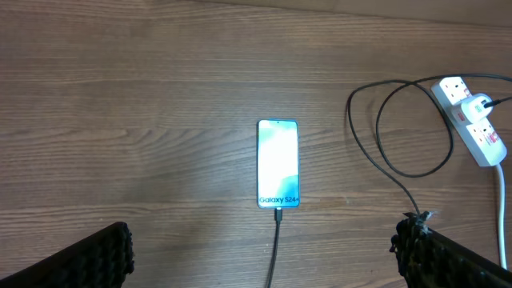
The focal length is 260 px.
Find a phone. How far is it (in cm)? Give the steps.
Position in the image: (278, 131)
Endpoints: (278, 120), (278, 206)
Span in pixels = 206 - 120 = 86 px
Actual span ~ 15.6 cm
Distance = focal length * actual span / span in pixels = 260 * 15.6 / 86 = 47.2 cm
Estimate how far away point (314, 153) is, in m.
0.493
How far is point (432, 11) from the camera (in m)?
0.570
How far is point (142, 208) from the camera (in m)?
0.425
